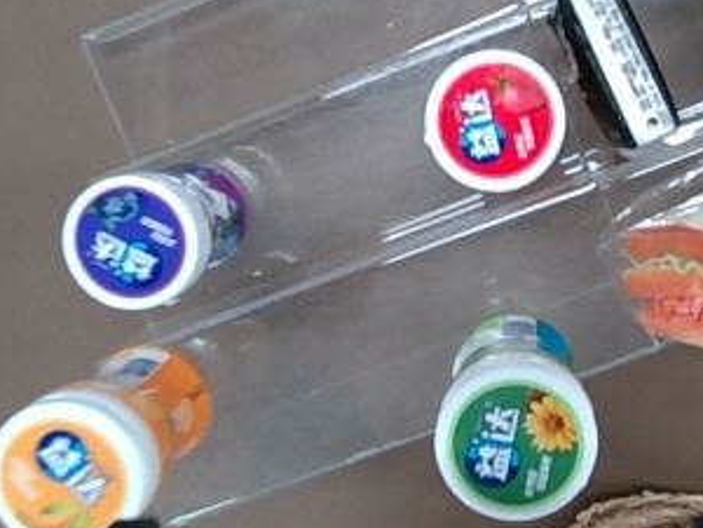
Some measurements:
How far apart, point to point, are the spot at (17, 526) and the green gum @ (519, 430)? In centimetres, please. Tell me briefly. -> Estimated: 17.4 centimeters.
what is distance between the spot at (24, 512) and the spot at (284, 158)
In centimetres, please. Tell me briefly. -> Estimated: 25.7 centimeters.
How far is the blue-lidded bottle @ (146, 233) from where the picture was taken? In centimetres, please. Tell me briefly. -> Roughly 37.3 centimeters.
i need the depth for the orange-lidded bottle @ (83, 461)
In centimetres, please. Answer in a sentence. -> The orange-lidded bottle @ (83, 461) sits about 32.5 centimeters away.
closer to camera: the spot at (284, 158) or the red-lidded bottle @ (497, 120)? Answer in a sentence. -> It's the red-lidded bottle @ (497, 120).
checking depth order, the spot at (17, 526) or the spot at (244, 261) nearer the camera? Tell me briefly. -> the spot at (17, 526)
Work out how much farther the spot at (127, 62) lies from the camera than the spot at (24, 512) does. In centimetres, please. Answer in a sentence. -> The gap is 20.6 centimeters.
